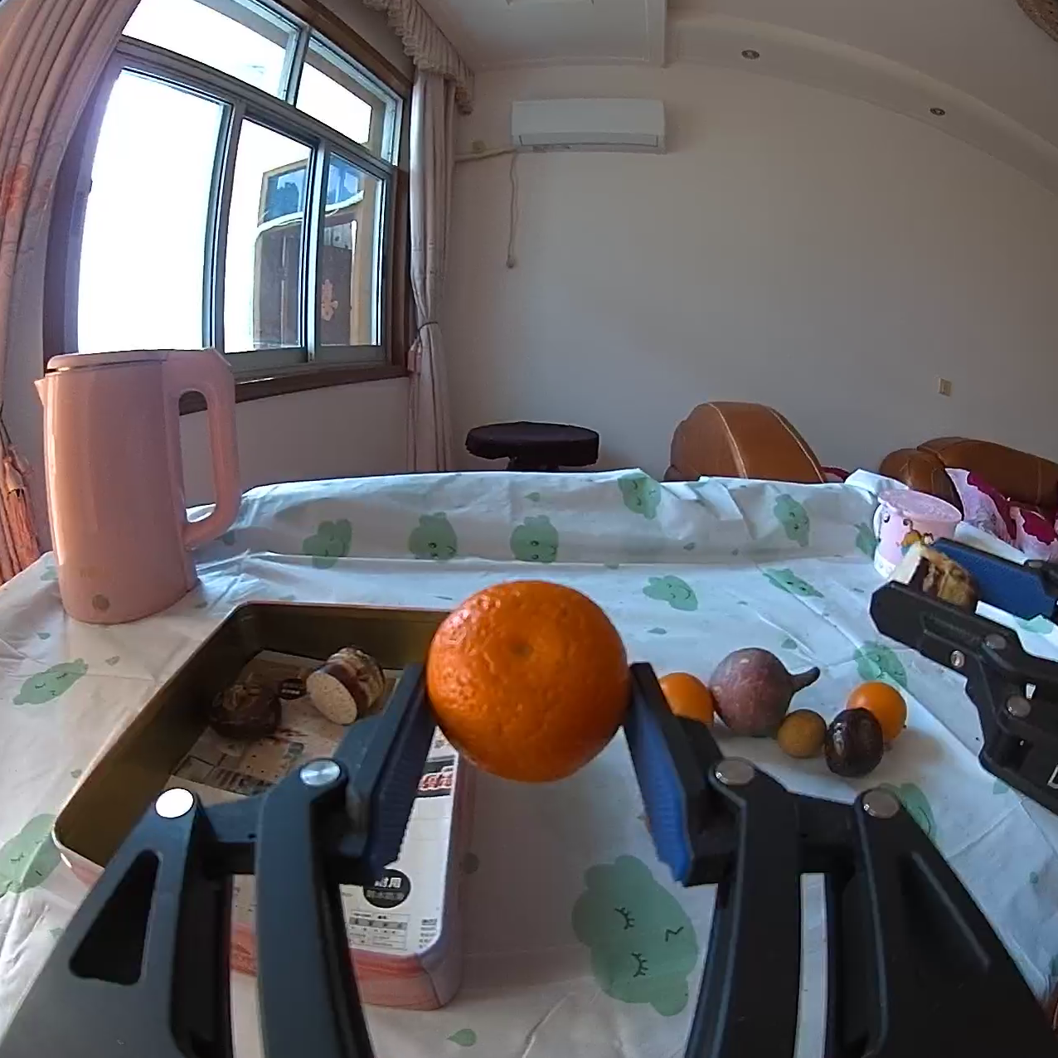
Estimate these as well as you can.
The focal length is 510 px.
From this view, does the big orange at (526, 667) appear narrower than 0.84 inches? Answer in JSON.

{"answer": false}

To get to the pink cartoon cup in this view, which way must the pink kettle slide, left or right? Answer in JSON.

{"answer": "right"}

To get to the big orange at (526, 667), must the pink cartoon cup move right or left in the picture? Answer in JSON.

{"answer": "left"}

Using the pink kettle as the baseline, is the big orange at (526, 667) farther from the camera or closer to it? Answer in JSON.

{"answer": "closer"}

If the gripper picked up the pink cartoon cup, would it bring it closer to the camera or farther from the camera to place it at the big orange at (526, 667)? Answer in JSON.

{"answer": "closer"}

